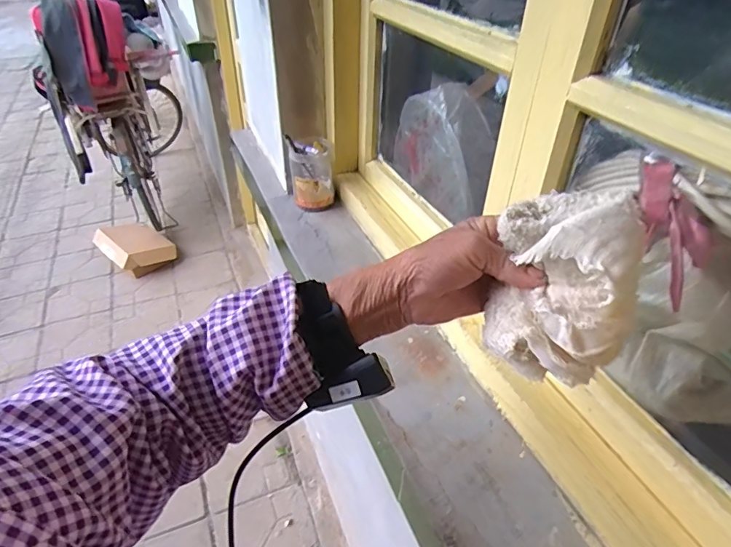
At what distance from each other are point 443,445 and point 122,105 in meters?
2.366

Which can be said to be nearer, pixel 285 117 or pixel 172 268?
pixel 285 117

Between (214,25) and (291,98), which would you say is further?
(214,25)

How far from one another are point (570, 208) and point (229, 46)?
8.116ft

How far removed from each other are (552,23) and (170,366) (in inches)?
17.41

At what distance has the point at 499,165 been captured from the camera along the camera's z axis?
0.546 meters

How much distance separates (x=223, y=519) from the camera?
1.474m

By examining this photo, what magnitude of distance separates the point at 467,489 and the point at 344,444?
98.3 centimetres

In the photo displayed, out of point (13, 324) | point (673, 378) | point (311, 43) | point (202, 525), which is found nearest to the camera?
point (673, 378)

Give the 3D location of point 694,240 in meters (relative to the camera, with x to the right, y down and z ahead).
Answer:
(0.275, -0.028, 0.387)

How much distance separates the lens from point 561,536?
46.2cm

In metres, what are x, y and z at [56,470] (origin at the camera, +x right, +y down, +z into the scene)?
(-0.168, 0.107, 0.252)

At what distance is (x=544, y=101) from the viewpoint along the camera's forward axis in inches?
18.22

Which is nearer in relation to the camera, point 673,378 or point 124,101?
point 673,378

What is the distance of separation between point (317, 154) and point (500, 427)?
23.03 inches

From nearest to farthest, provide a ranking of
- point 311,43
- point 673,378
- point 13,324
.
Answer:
point 673,378 → point 311,43 → point 13,324

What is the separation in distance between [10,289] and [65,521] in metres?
2.546

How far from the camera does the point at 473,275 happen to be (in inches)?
14.13

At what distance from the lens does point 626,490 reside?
438mm

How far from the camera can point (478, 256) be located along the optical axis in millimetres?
348

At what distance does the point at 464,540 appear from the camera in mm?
458

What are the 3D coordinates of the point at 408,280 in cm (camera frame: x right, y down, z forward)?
(3.4, 0.5, 35.9)

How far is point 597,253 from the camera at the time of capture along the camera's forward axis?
298mm
